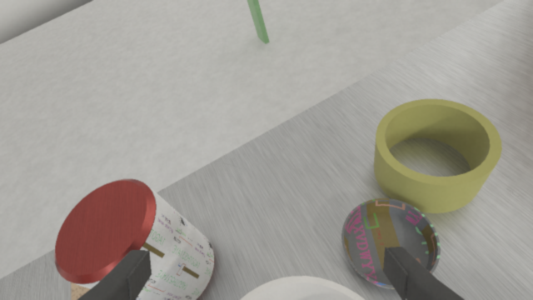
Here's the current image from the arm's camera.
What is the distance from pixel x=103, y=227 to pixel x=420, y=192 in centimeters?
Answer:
23
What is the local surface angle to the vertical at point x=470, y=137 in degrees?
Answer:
0
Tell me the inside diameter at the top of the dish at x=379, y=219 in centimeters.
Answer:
7
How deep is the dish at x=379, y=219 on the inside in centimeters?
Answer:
2
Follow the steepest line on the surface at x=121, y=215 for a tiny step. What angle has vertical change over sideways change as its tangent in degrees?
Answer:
0
